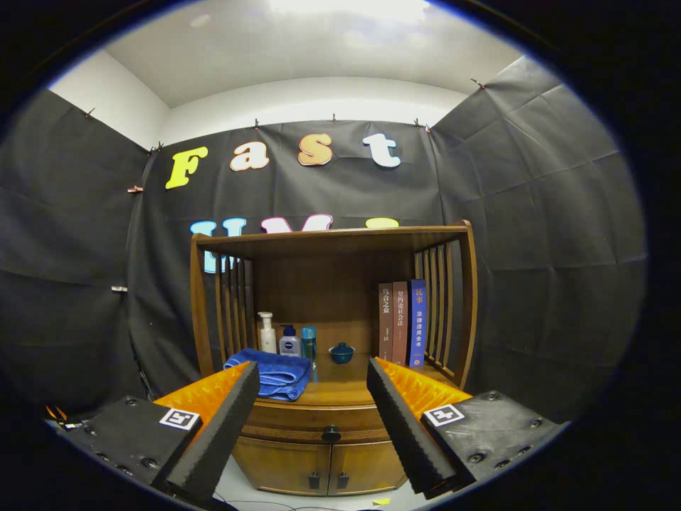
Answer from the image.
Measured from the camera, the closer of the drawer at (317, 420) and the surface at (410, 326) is the drawer at (317, 420).
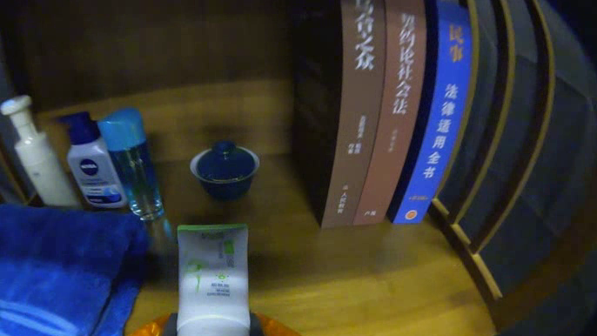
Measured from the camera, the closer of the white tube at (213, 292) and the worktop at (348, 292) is the white tube.
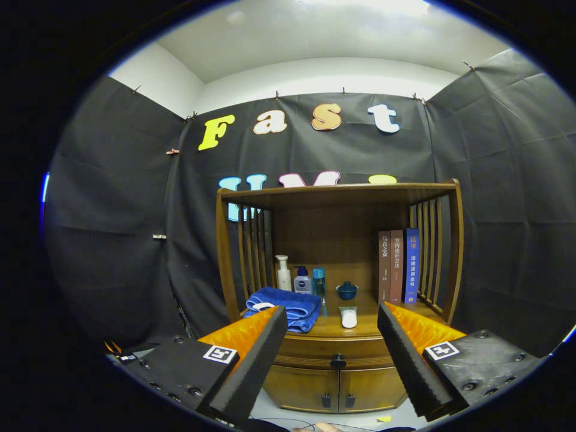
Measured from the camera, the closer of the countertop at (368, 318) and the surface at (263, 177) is the countertop at (368, 318).
